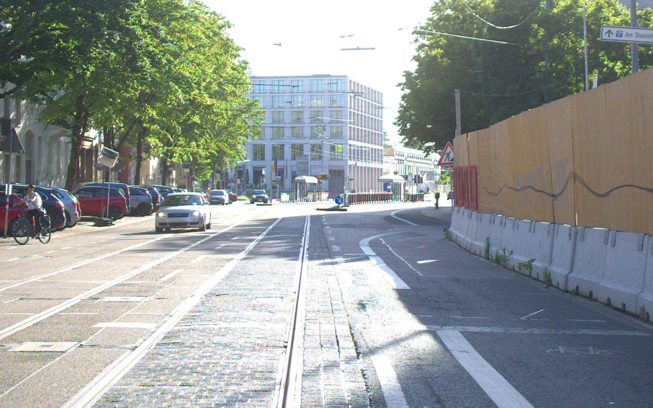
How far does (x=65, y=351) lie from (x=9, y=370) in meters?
1.20

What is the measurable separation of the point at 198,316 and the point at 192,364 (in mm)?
4094

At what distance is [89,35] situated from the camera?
3591cm

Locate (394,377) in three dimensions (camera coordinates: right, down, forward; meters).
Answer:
(0.54, 1.37, 10.38)

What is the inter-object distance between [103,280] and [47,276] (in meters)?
1.10

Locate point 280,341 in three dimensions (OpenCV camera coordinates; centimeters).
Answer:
(-44, 132, 1257)

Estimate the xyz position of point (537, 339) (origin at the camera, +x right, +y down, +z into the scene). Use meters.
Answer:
(2.16, 1.37, 13.27)

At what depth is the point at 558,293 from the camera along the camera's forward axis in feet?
63.7

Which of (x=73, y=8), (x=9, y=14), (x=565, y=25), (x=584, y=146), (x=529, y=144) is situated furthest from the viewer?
(x=565, y=25)

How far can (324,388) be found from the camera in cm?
959

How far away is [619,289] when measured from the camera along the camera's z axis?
56.7ft

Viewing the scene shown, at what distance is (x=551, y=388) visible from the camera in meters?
9.96

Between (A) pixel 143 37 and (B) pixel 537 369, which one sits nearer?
(B) pixel 537 369

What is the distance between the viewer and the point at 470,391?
9.66 metres

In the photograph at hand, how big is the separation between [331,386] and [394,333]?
366 centimetres

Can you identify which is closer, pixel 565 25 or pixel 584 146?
pixel 584 146

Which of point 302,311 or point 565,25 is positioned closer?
point 302,311

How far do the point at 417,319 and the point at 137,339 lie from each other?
3.62 metres

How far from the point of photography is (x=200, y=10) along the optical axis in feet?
175

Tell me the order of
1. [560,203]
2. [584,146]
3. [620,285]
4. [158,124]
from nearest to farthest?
[620,285] → [584,146] → [560,203] → [158,124]

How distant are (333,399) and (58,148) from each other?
6689cm

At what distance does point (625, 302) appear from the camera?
56.1ft

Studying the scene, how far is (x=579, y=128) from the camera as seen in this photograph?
20300 millimetres
